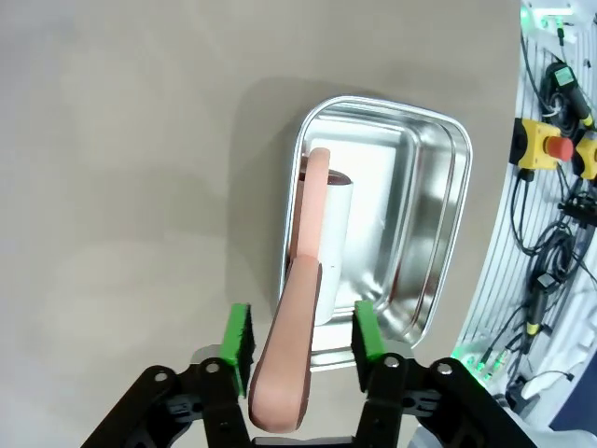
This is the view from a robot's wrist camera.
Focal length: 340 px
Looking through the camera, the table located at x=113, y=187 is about 19.9 cm away.
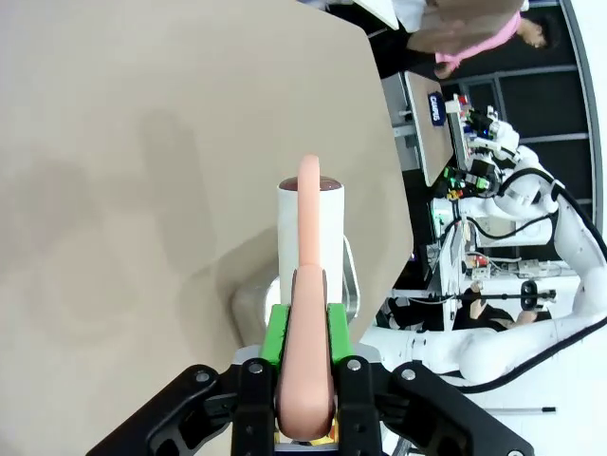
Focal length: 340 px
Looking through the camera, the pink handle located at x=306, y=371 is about 10.6 cm away.
